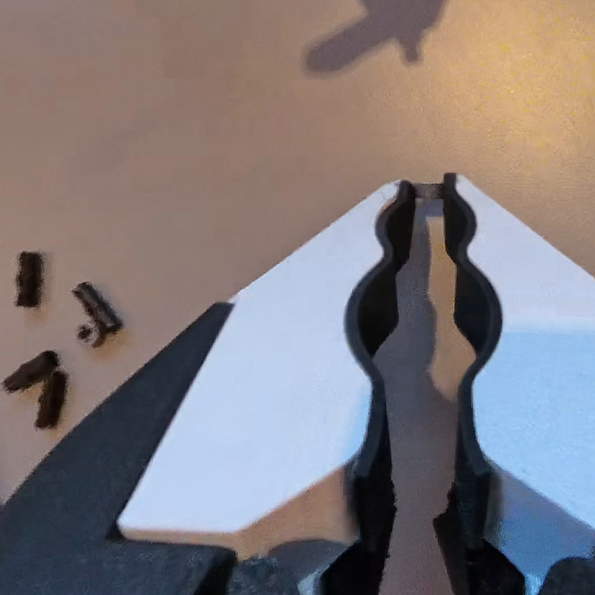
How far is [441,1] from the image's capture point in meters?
0.152

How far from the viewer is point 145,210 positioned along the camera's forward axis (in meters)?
0.188

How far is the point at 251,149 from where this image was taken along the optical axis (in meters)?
0.175

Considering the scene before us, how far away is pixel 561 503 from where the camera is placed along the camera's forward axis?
0.210ft

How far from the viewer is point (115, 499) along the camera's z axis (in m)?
0.076

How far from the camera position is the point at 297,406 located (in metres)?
0.082

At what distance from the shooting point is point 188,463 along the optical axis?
0.078m

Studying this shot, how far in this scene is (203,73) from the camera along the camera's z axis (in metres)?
0.178
